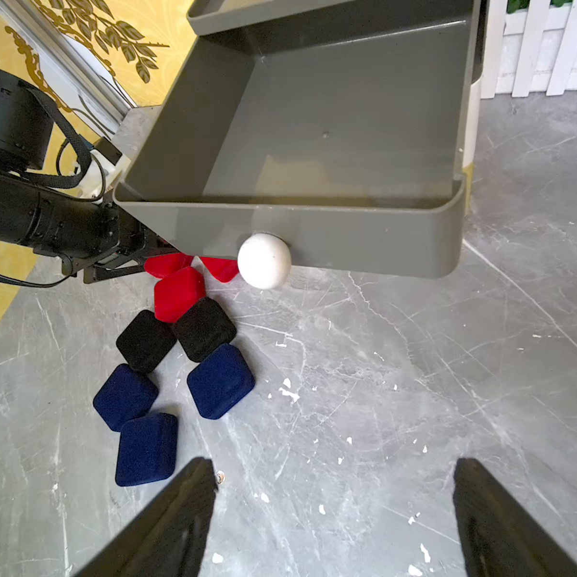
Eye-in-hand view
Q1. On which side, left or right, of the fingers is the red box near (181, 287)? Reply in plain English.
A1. For the red box near (181, 287), it's left.

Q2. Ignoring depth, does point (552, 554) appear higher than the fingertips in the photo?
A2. No.

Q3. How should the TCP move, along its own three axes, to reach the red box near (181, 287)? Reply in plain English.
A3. The gripper should go 18.2 centimeters to the left, 8.7 centimeters down and 29.3 centimeters forward.

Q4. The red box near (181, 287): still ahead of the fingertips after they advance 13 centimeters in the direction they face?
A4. yes

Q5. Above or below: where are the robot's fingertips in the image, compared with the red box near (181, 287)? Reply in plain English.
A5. The robot's fingertips appear below the red box near (181, 287) in the image.

